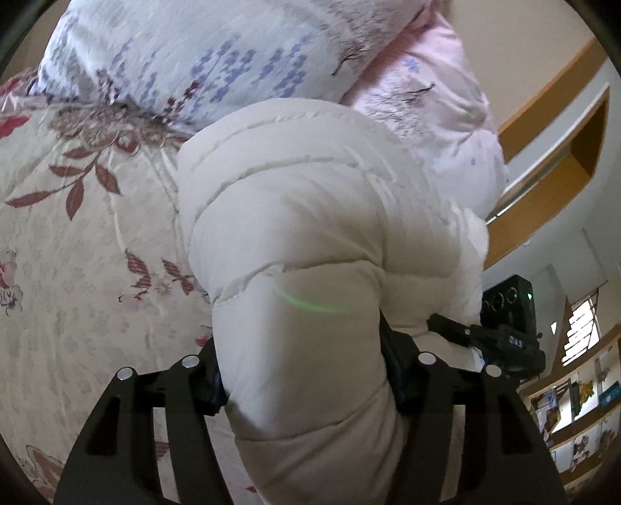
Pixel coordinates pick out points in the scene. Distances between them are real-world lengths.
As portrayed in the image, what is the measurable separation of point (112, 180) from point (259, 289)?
0.506 ft

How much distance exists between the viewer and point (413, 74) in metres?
0.24

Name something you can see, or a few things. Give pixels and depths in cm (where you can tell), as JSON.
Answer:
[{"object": "floral bedspread", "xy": [78, 241]}, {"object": "flowered pillows", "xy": [186, 58]}, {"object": "white puffer jacket", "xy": [311, 218], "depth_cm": 8.6}]

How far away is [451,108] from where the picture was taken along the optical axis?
0.27 meters

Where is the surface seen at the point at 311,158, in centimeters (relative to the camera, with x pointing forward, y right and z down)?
(9.9, 0.1, -4.1)

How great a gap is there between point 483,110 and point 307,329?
47.7cm

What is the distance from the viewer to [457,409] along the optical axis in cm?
7.0

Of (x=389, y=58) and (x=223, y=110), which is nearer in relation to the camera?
(x=223, y=110)

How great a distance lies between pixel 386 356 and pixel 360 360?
0.02 m

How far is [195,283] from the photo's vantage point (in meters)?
0.14

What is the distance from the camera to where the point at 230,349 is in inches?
2.98

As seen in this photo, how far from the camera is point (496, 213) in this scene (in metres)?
1.40

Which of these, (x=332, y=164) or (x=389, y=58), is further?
(x=389, y=58)

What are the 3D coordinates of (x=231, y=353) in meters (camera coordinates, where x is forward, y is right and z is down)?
(0.075, -0.027, 0.035)

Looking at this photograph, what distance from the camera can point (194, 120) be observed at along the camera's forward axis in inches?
7.39

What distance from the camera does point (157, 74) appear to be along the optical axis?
0.451 ft
